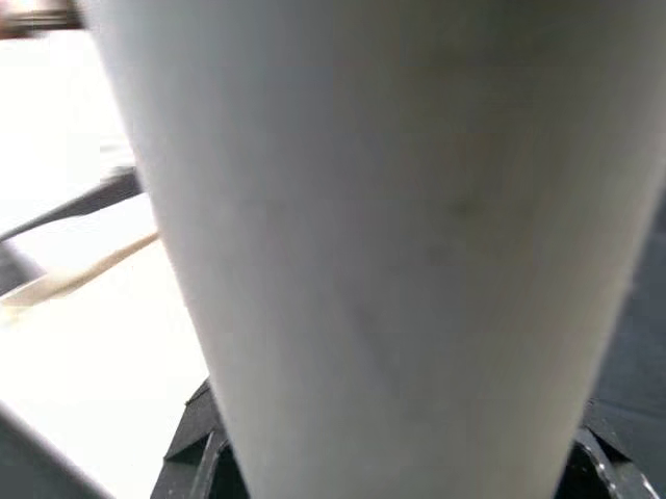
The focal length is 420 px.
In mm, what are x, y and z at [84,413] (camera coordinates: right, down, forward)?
(-148, 100, 252)

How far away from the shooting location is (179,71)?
0.049 meters

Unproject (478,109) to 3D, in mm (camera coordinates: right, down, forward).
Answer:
(15, -14, 45)

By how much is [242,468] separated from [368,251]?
0.044 m

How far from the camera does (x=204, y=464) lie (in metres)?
0.062

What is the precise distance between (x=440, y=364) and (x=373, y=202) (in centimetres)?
2.2

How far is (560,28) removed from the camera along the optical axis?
0.043 meters

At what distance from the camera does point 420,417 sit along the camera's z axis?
0.057 m

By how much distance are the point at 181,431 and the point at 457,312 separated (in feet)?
0.170

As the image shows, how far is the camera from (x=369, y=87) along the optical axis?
0.045 meters

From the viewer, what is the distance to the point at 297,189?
0.049 metres

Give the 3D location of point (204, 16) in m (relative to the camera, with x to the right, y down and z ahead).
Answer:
(-0.014, -0.025, 0.046)

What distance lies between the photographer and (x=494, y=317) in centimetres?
5.1

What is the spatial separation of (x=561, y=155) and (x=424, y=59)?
0.019 m

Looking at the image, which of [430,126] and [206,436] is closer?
[430,126]

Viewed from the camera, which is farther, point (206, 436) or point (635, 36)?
point (206, 436)

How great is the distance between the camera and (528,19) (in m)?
0.043

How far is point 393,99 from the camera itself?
45mm

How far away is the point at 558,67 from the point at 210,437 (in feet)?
0.227
